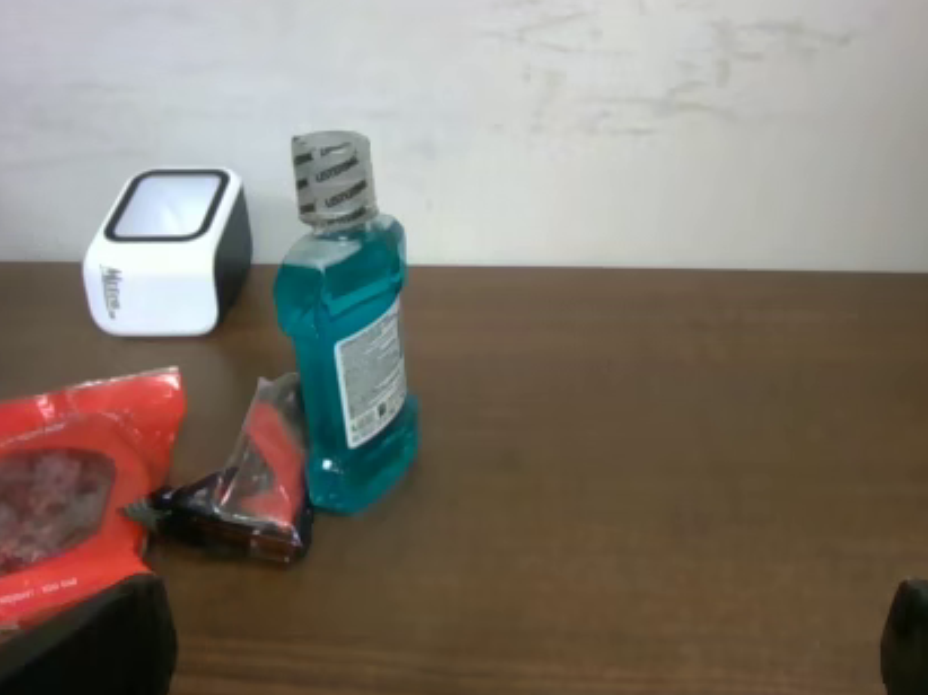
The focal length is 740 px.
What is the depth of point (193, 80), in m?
0.567
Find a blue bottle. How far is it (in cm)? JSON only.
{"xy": [342, 269], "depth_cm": 30.2}
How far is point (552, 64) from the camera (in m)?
0.551
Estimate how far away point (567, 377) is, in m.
0.474
